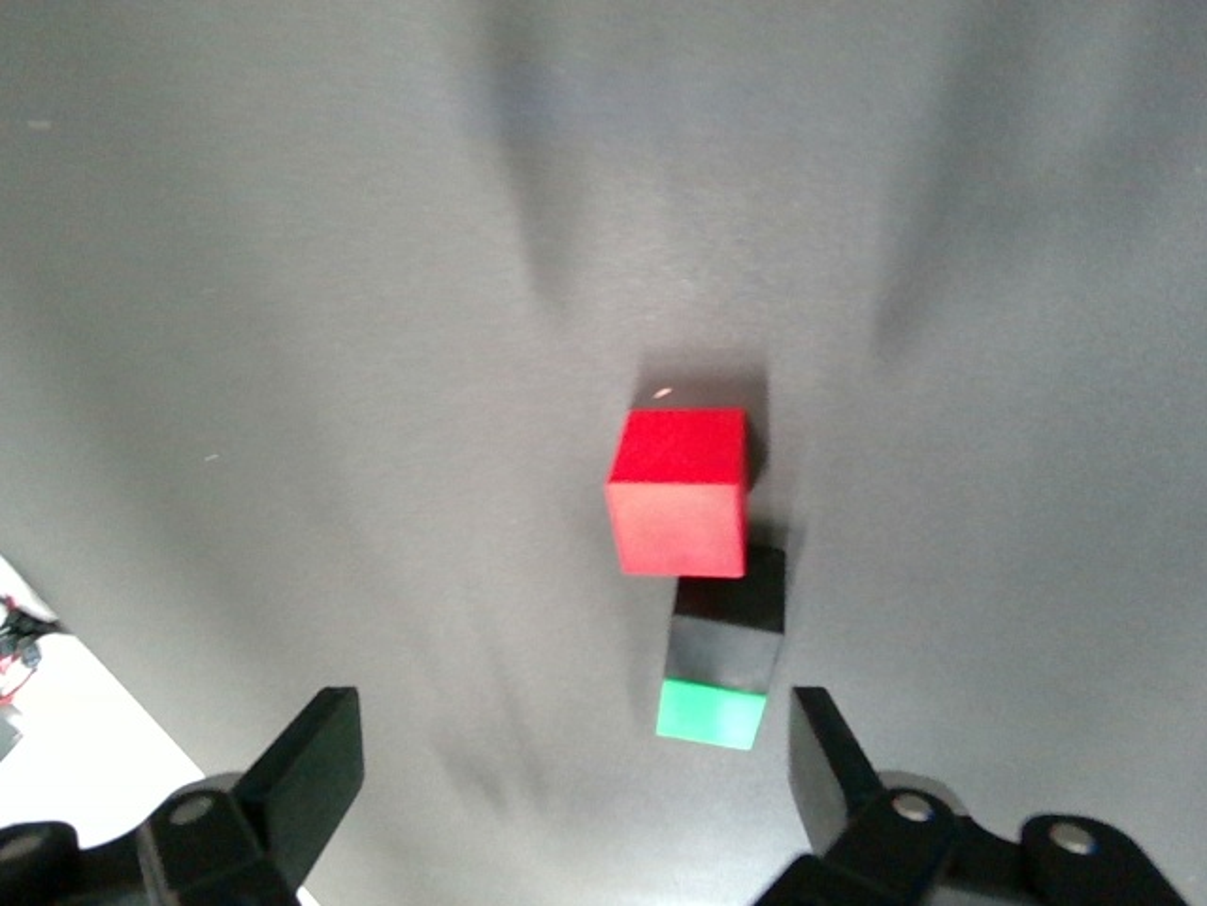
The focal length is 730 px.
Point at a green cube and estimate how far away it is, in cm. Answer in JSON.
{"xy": [698, 712], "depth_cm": 24.3}
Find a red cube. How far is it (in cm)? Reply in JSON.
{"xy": [676, 482], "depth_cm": 18.6}
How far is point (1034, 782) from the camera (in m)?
0.29
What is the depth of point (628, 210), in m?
0.18
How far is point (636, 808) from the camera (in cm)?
36.6
